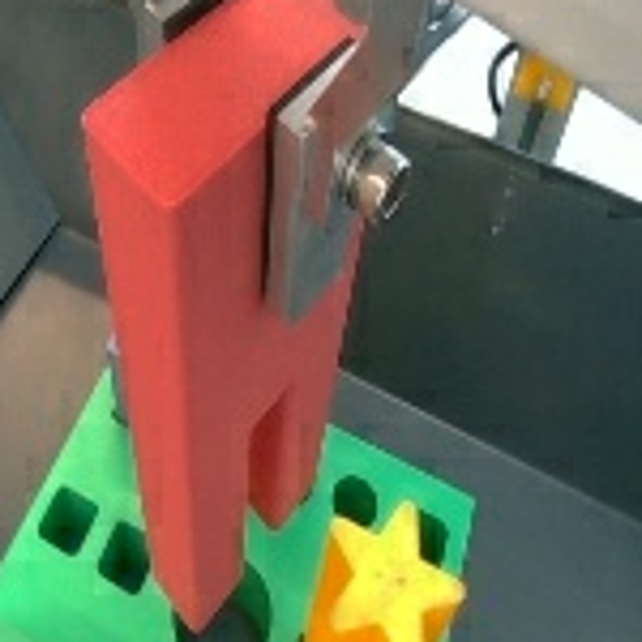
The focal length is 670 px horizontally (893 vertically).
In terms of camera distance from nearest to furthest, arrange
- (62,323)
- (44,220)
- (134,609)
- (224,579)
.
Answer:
1. (224,579)
2. (134,609)
3. (62,323)
4. (44,220)

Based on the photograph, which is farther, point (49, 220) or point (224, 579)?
point (49, 220)

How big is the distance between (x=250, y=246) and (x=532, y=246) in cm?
31.7

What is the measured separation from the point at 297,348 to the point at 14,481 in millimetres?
308

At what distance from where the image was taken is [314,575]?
363 mm

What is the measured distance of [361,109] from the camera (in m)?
0.120

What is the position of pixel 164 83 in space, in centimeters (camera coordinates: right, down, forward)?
(-3.0, -3.4, 12.5)

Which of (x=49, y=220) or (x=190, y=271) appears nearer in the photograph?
(x=190, y=271)

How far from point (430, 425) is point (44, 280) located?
30.1 cm

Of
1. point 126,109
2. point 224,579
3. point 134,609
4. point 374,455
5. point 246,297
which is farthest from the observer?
point 374,455

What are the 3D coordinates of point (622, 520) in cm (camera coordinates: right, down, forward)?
(19.7, 9.9, 47.0)

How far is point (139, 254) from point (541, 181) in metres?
0.327

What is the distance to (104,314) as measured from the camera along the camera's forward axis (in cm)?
49.1

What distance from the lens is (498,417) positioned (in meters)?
0.474

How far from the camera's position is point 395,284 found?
45.9 centimetres

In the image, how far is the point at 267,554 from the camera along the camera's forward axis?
363 mm

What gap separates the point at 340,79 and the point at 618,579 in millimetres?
404

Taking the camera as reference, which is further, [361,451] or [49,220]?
[49,220]

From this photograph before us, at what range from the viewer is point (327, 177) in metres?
0.128

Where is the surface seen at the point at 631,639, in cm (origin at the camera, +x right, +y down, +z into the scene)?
(18.5, 14.5, 42.8)

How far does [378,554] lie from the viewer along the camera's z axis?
0.870 feet

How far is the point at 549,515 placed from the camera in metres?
0.462

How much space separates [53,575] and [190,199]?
282mm
